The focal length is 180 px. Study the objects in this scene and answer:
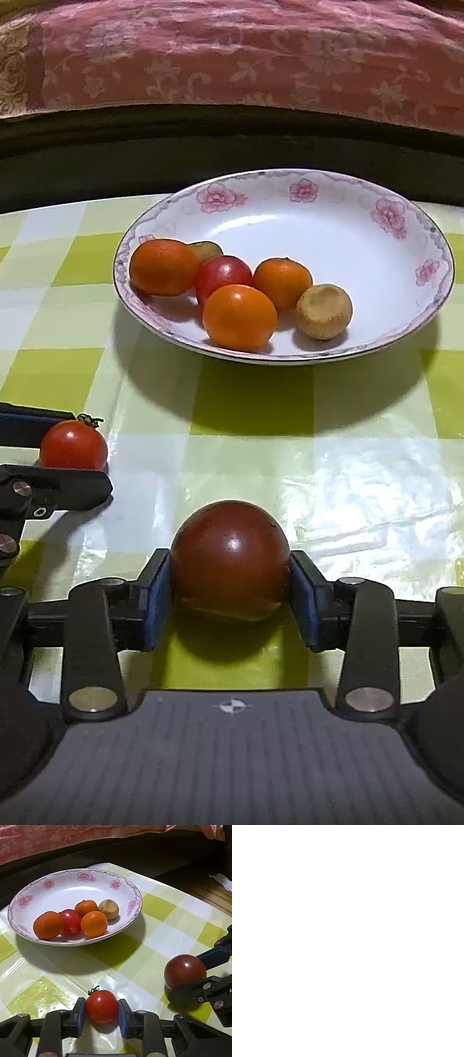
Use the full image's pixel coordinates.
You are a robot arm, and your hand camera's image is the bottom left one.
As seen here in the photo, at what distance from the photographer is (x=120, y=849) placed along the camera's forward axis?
42.7cm

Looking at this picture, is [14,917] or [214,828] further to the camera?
[214,828]

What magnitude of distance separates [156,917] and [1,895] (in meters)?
0.256

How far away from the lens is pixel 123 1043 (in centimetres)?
14.2

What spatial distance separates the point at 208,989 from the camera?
0.120 metres

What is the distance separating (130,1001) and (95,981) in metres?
0.042

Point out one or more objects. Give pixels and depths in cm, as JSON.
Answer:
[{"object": "small red tomato", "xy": [101, 1006], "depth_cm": 13.9}, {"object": "pink floral cover", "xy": [1, 838], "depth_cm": 22.4}, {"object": "white floral plate", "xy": [41, 892], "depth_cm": 27.8}]

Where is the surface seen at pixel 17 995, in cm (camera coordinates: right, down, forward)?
(-10.3, 5.5, 16.6)

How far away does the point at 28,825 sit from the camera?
24.9cm

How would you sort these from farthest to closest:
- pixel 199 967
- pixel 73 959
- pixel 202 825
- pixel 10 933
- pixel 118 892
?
pixel 202 825 → pixel 118 892 → pixel 10 933 → pixel 73 959 → pixel 199 967

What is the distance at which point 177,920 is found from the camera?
269mm

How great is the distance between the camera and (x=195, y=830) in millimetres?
707

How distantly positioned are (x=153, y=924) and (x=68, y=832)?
25.0 centimetres

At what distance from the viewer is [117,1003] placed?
14.6cm

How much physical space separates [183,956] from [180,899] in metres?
0.174

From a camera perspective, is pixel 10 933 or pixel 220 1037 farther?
pixel 10 933

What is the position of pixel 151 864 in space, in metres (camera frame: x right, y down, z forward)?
(0.119, -0.253, 0.563)

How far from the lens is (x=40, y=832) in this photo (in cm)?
27.3
